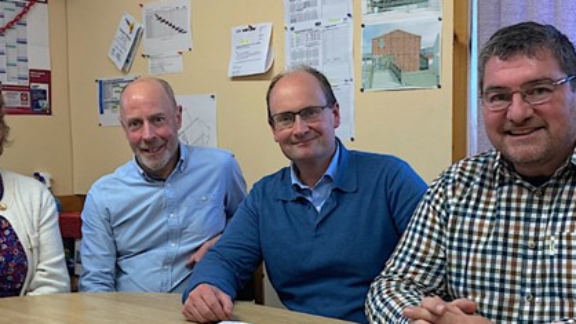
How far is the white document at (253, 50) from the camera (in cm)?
279.5
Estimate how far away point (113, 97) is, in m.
3.348
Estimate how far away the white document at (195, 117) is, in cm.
301.4
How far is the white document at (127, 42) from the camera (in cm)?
324.2
